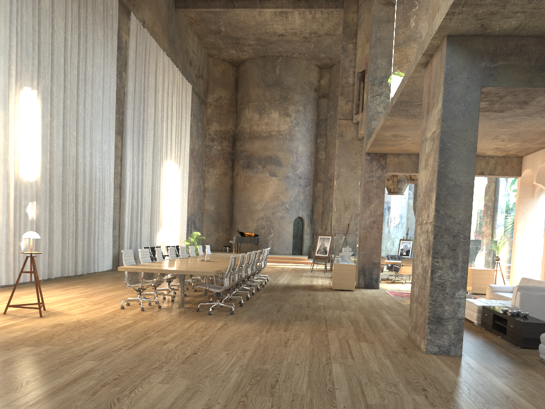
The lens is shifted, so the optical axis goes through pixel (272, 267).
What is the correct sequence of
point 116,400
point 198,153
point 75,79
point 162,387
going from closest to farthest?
1. point 116,400
2. point 162,387
3. point 75,79
4. point 198,153

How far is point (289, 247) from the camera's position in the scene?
89.7 feet

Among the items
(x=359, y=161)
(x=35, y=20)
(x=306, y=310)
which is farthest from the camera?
(x=359, y=161)

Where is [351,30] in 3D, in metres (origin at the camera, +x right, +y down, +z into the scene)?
(3.33, -10.08, 19.84)

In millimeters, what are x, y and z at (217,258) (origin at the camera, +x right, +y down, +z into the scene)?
(-1387, -232, 11775)

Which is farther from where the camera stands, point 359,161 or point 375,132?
point 359,161

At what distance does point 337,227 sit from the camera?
66.6 feet

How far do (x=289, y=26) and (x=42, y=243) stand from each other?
17139 mm

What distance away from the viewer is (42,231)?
37.0 ft

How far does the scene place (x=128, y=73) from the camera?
15.8m

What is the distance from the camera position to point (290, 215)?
89.2 ft

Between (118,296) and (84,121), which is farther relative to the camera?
(84,121)

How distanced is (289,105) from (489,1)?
75.1ft

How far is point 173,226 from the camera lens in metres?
21.4

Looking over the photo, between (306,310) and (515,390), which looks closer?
(515,390)

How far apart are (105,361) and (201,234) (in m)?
22.9

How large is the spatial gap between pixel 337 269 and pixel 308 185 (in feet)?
52.6

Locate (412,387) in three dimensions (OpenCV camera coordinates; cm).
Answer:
(133, 114, 445)

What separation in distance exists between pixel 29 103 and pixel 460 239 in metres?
9.66

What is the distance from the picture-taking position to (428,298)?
5.81 metres

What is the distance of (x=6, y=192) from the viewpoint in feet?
32.6

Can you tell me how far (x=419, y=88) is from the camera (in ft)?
24.6

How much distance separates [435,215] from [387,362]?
1.89 meters
